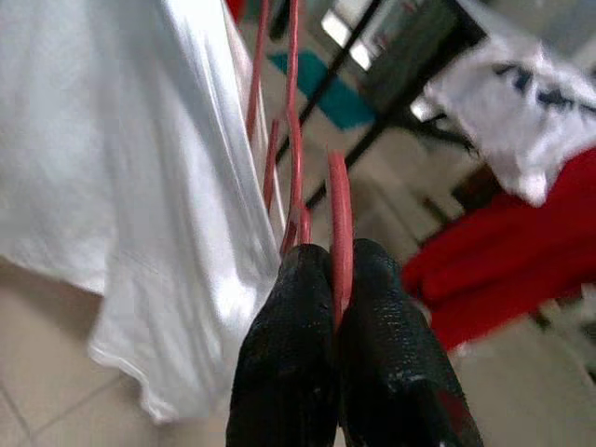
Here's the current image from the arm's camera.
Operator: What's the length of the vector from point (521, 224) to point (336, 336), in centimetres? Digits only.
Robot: 46.0
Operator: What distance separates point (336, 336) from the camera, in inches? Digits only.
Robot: 2.6
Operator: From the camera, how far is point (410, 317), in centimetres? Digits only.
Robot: 6.4
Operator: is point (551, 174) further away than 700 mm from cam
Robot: no
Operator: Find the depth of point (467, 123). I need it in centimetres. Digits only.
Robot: 53.0
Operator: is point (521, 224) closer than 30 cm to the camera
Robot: no
